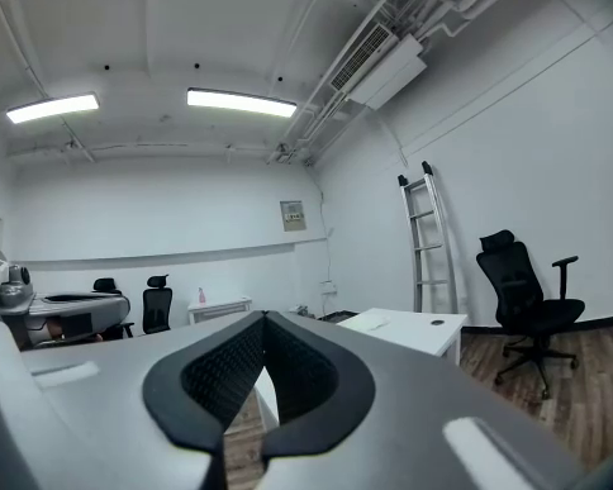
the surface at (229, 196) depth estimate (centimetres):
253.3
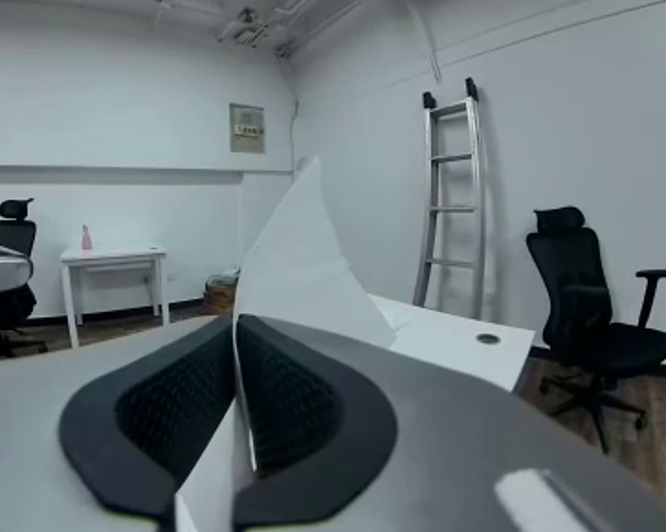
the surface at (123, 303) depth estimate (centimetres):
197.1
